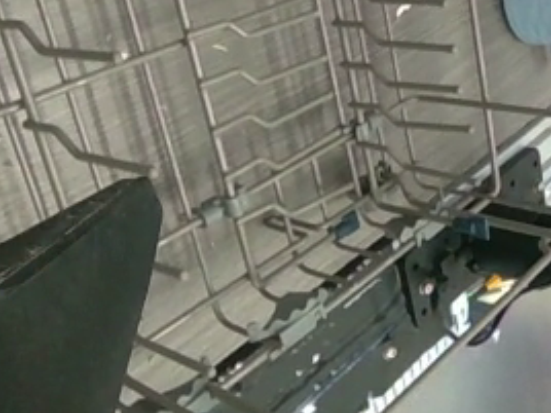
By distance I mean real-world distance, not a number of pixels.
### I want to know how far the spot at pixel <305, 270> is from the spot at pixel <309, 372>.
4.4 in.

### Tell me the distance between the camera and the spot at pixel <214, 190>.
18.4 in.

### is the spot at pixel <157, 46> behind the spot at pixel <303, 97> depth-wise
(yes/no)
No.

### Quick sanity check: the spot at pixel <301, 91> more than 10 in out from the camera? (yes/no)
Yes.

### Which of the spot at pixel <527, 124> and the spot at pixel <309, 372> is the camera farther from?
The spot at pixel <527, 124>.

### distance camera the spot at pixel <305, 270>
18.5 in.

